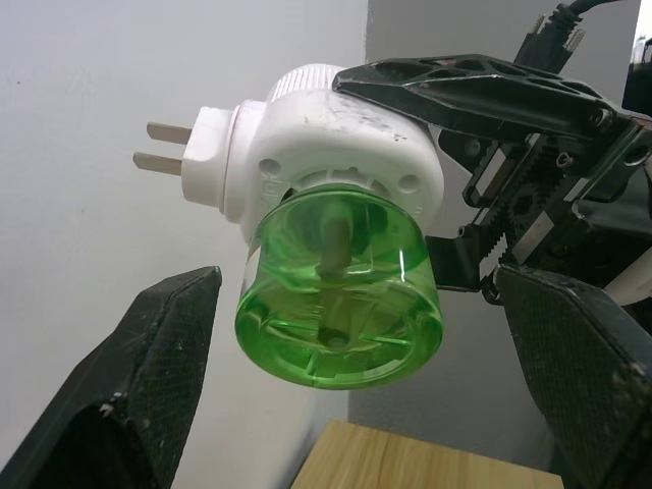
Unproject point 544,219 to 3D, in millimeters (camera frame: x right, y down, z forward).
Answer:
(65, -7, 118)

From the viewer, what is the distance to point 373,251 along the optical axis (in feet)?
0.293

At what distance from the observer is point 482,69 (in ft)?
0.337

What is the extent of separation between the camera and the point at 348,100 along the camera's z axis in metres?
0.100

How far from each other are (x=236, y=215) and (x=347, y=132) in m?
0.038

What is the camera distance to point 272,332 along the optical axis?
9.5 cm

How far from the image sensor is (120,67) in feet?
0.819

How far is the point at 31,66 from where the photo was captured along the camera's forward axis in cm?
19.5

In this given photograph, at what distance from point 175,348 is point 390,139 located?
6.5cm

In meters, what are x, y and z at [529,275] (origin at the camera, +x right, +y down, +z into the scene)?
(0.045, 0.007, 0.087)

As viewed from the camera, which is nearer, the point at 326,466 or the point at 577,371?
the point at 577,371

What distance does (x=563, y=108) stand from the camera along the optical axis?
0.339ft

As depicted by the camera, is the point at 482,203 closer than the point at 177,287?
No

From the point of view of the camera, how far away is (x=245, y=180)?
0.103m

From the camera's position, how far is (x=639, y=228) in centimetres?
10.9

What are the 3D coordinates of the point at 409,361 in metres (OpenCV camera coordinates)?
(0.021, 0.029, 0.098)

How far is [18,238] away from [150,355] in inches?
7.15

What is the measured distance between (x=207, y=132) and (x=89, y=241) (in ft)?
0.571

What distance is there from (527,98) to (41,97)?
22.3 centimetres

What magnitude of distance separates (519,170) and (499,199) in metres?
0.015

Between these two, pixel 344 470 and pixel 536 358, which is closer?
pixel 536 358

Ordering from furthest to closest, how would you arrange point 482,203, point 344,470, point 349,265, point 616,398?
point 344,470 > point 482,203 > point 349,265 > point 616,398

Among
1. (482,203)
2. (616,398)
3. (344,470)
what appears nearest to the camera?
(616,398)
